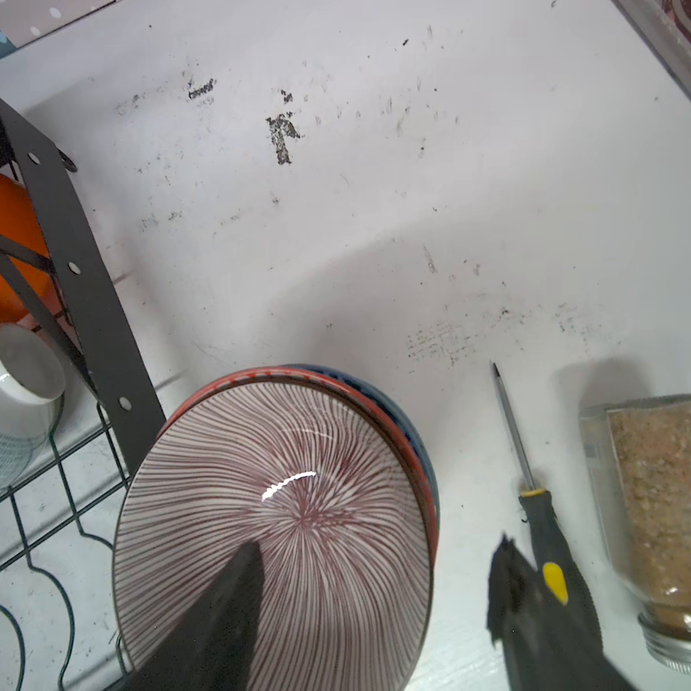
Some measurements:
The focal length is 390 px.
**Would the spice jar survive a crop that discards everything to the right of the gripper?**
no

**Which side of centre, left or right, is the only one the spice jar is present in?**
right

